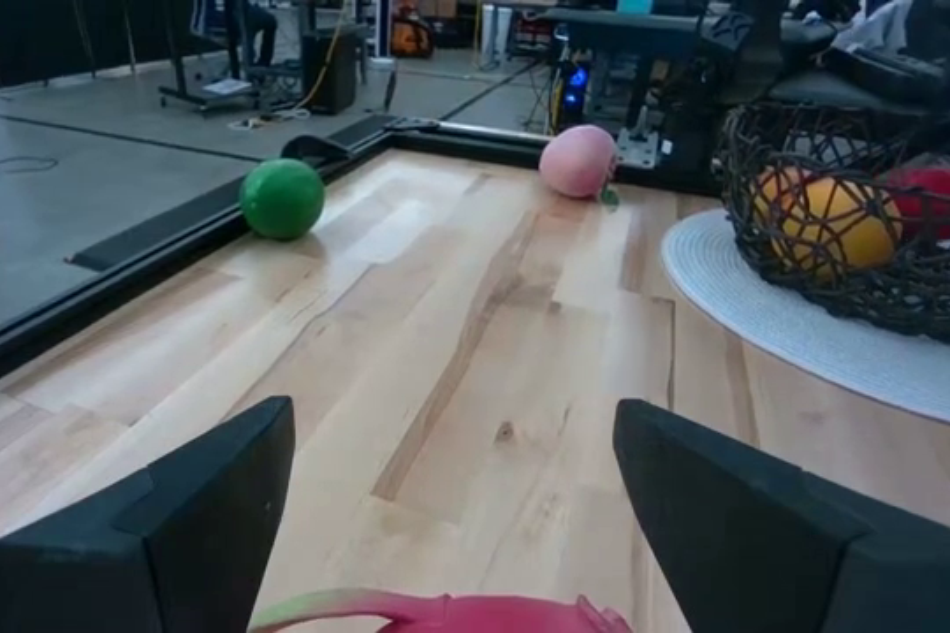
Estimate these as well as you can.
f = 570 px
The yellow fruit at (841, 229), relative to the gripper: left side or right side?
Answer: Right.
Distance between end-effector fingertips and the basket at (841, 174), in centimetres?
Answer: 41.5cm.
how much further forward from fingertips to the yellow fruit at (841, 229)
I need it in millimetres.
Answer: 303mm.
